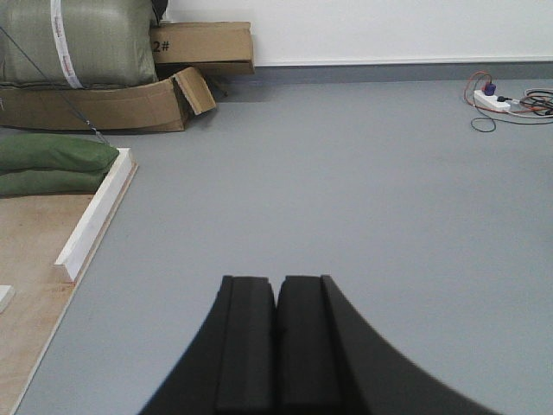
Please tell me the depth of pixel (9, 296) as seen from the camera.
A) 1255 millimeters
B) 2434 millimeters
A
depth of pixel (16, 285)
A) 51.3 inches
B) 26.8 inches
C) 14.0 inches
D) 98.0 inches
A
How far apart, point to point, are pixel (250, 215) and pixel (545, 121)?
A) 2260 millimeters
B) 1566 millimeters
B
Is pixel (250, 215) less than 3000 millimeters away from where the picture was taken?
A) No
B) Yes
B
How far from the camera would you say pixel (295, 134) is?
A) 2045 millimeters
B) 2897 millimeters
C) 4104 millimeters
A
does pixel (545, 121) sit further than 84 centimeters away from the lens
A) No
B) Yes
B
